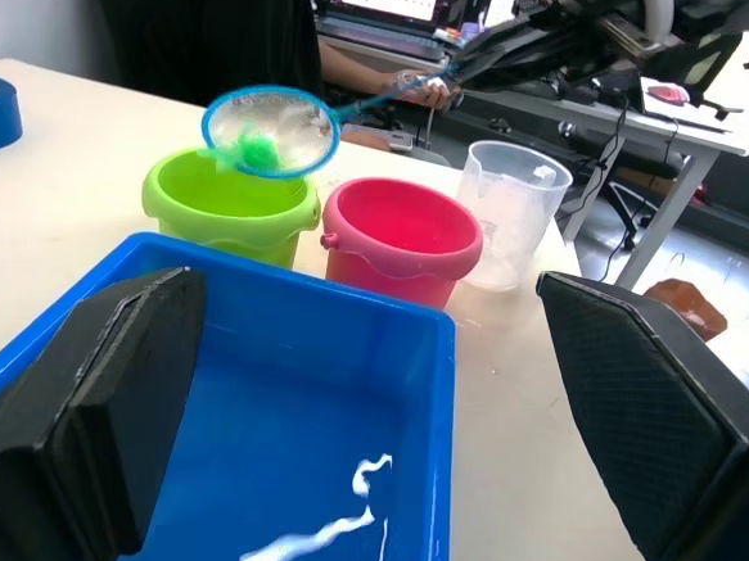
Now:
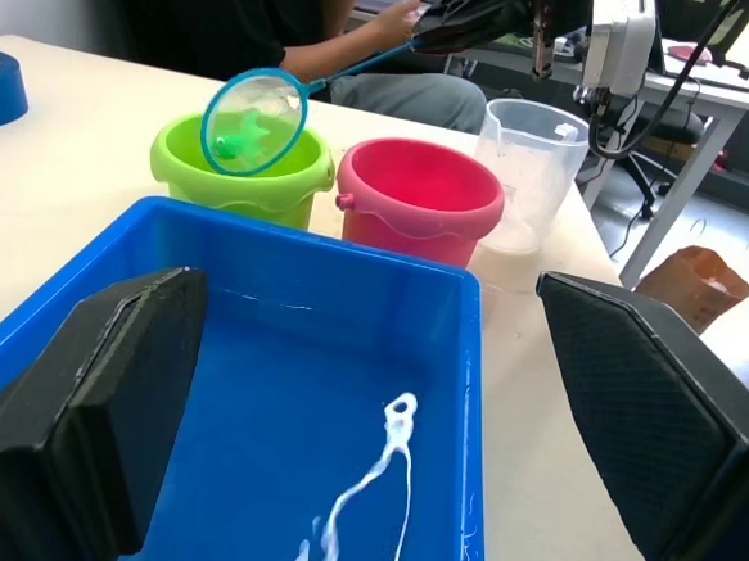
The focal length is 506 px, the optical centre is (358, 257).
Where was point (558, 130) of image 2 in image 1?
[537, 172]
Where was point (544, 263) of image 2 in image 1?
[523, 299]
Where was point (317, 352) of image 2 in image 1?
[299, 386]
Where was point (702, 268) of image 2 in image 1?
[680, 301]
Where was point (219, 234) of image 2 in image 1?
[206, 270]
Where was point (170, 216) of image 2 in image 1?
[159, 252]
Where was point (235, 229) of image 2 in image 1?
[222, 266]
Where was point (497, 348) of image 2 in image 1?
[474, 384]
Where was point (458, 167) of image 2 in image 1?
[439, 208]
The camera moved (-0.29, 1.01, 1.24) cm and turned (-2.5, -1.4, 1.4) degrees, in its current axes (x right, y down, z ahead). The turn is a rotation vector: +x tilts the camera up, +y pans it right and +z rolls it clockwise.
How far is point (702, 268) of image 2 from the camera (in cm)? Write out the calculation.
Same point in image 1: (680, 301)
Lens distortion: small
With the camera's turn undone = (680, 301) rotated by (2.5, 1.4, -1.4) degrees = (698, 271)
Shift in x = 698 − 702 = -4 px, too small to triangulate
Depth ≈ 139.7 cm
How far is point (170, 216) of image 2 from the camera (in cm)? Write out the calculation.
Same point in image 1: (159, 252)
Lens distortion: small
With the camera's turn undone = (159, 252) rotated by (2.5, 1.4, -1.4) degrees = (173, 235)
Shift in y = 235 − 216 = 19 px
Pixels from centre = 235 − 257 = -22 px
Depth = (focal length × move down − pixels from centre × move ahead) / shift = (506 × 1.01 − (-22) × 1.24) / 19 = (511.06 − (-27.28)) / 19 = 538.34 / 19 = 28.3 cm
